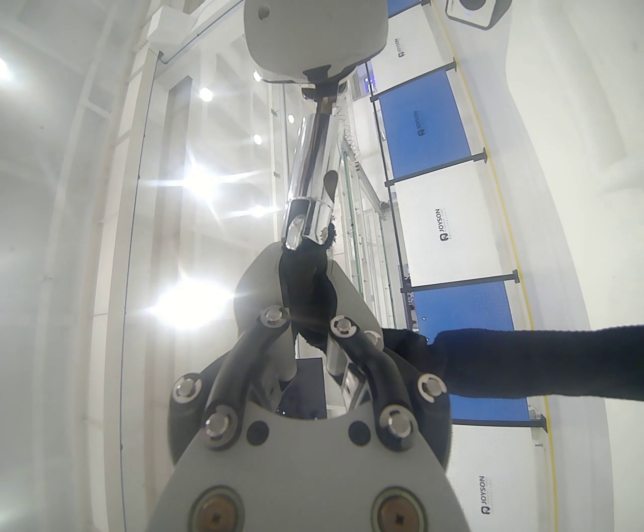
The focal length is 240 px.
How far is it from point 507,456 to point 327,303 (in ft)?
11.377

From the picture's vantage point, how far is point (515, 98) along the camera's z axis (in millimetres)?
474

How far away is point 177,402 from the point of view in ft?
0.222

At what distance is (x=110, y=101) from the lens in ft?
13.452

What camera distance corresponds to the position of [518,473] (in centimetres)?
217.2

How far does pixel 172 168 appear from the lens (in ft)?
14.072

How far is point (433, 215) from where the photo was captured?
291.0cm

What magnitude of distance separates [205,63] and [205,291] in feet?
13.838

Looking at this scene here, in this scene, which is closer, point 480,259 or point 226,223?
point 480,259

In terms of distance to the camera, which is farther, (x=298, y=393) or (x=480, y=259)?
(x=298, y=393)

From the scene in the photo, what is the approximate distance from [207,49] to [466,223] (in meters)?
5.347

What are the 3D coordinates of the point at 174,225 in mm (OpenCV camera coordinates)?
(-2436, -708, 4186)

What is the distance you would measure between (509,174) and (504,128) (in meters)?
0.423

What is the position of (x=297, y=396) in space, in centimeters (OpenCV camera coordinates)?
(-21.0, 177.9, 325.2)

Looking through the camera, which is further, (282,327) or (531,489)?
(531,489)

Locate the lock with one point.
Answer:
(310,171)

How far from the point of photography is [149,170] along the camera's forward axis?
4.248 metres

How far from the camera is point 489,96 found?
88.67 inches
